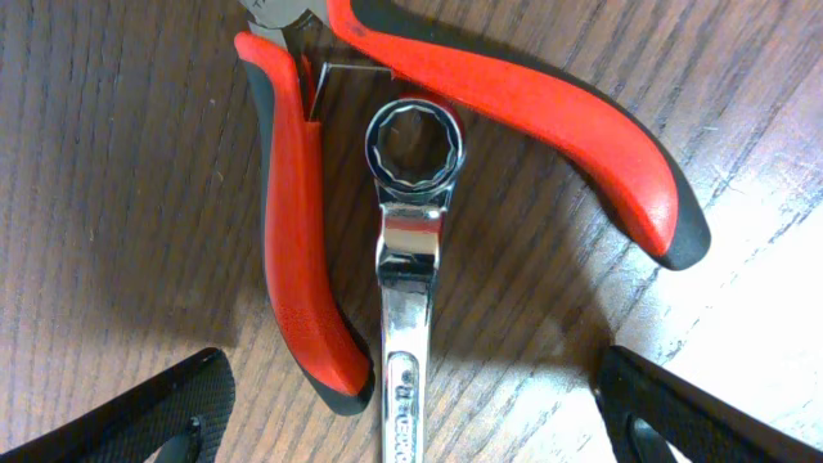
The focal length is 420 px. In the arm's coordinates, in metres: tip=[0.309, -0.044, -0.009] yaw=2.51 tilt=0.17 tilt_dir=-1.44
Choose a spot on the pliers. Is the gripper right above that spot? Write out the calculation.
Pliers: pixel (516, 89)
Going straight down, the gripper lands at: (407, 382)
Offset right in the picture ~ 0.019 m
Offset up in the picture ~ 0.064 m
Picture right, in the arm's axes = (cos(yaw), sin(yaw)) = (cos(2.51), sin(2.51)) = (-0.807, 0.590)
Picture up, in the arm's axes = (-sin(yaw), cos(yaw)) = (-0.590, -0.807)
Move = offset right * picture right + offset up * picture up = 0.019 * (-0.807, 0.590) + 0.064 * (-0.590, -0.807) = (-0.053, -0.040) m
Target = tip + move = (0.309, -0.044) + (-0.053, -0.040) = (0.256, -0.084) m
Length of the move = sqrt((-0.053)**2 + (-0.040)**2) = 0.066 m
Lined up (within 0.02 m)? 0.066 >= 0.02, so no
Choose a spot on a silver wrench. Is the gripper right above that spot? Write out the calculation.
Silver wrench: pixel (413, 192)
Going straight down, the gripper lands at: (407, 382)
Offset right in the picture ~ 0.001 m
Offset up in the picture ~ 0.044 m
Picture right, in the arm's axes = (cos(yaw), sin(yaw)) = (cos(2.51), sin(2.51)) = (-0.807, 0.590)
Picture up, in the arm's axes = (-sin(yaw), cos(yaw)) = (-0.590, -0.807)
Move = offset right * picture right + offset up * picture up = 0.001 * (-0.807, 0.590) + 0.044 * (-0.590, -0.807) = (-0.027, -0.035) m
Target = tip + move = (0.309, -0.044) + (-0.027, -0.035) = (0.282, -0.079) m
Length of the move = sqrt((-0.027)**2 + (-0.035)**2) = 0.044 m
Lined up (within 0.02 m)? 0.044 >= 0.02, so no
